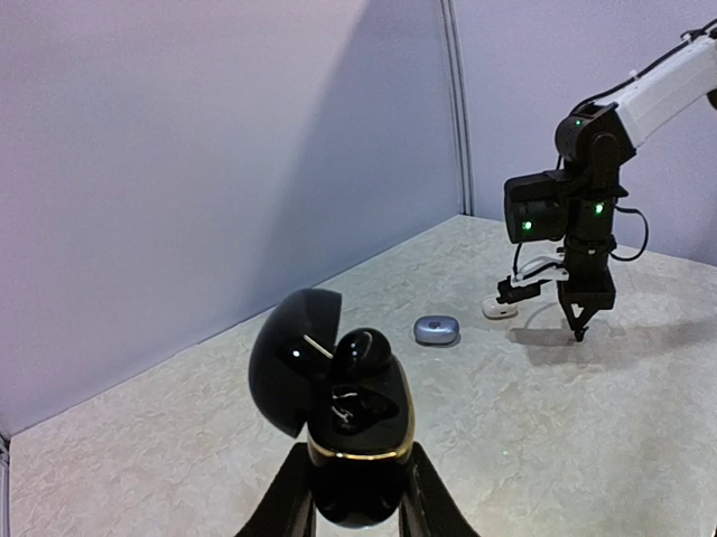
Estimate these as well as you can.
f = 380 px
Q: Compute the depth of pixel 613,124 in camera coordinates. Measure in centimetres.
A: 29.8 centimetres
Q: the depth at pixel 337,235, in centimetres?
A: 76.3 centimetres
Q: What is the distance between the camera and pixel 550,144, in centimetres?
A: 79.5 centimetres
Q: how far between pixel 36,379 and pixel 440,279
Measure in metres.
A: 0.713 metres
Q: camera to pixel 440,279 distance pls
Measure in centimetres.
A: 68.2 centimetres
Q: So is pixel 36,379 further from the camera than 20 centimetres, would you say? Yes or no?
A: yes
